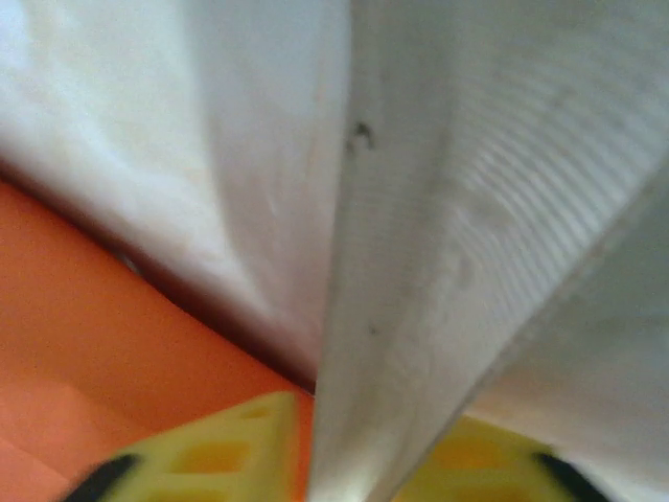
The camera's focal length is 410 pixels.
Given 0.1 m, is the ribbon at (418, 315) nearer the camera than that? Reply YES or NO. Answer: YES
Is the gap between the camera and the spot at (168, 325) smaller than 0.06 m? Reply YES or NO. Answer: NO
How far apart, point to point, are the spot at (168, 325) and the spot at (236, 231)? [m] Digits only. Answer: 0.039
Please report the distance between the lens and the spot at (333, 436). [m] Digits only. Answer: 0.067
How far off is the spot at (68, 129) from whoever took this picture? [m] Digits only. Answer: 0.067
